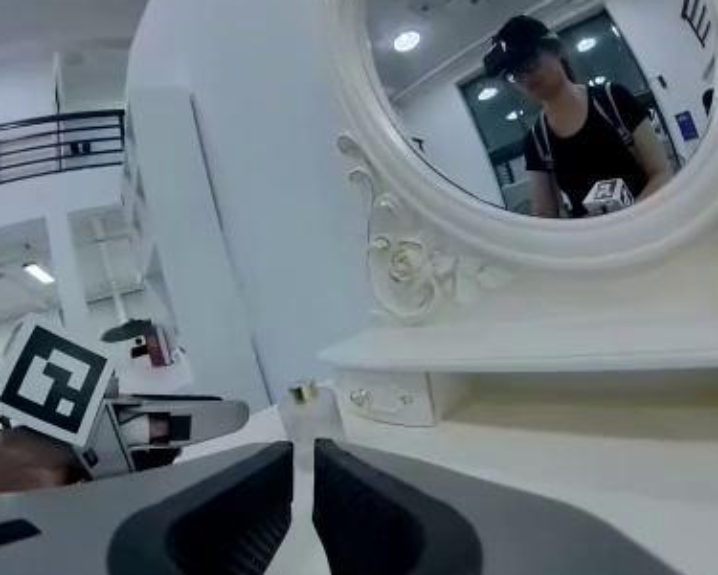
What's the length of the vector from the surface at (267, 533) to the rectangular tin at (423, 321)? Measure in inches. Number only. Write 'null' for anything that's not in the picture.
null
